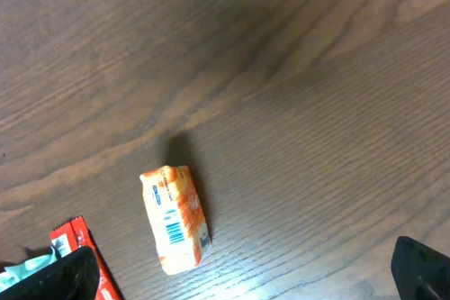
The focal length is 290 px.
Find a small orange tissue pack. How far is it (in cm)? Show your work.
Location: (175, 215)
Endpoints: (162, 166), (190, 268)
Size in pixels = √((190 - 162)² + (268 - 166)²) = 106 px
Physical size ≈ 7.4 cm
Distance from the camera = focal length × physical size / size in pixels = 290 × 7.4 / 106 = 20.2 cm
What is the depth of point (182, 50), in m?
0.260
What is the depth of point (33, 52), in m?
0.272
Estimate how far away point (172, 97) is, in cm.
26.0
